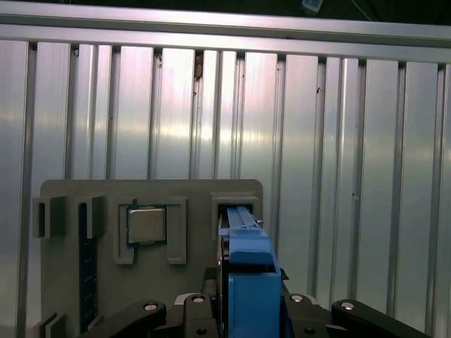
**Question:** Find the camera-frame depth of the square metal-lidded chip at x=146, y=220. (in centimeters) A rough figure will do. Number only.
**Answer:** 25

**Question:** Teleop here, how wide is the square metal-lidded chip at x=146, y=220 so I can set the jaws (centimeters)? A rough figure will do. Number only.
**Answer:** 3

